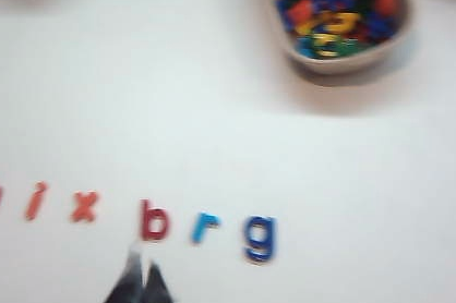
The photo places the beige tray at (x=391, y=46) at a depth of 388 mm.
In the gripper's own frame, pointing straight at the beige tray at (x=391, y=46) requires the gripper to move down.
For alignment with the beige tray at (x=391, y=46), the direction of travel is right.
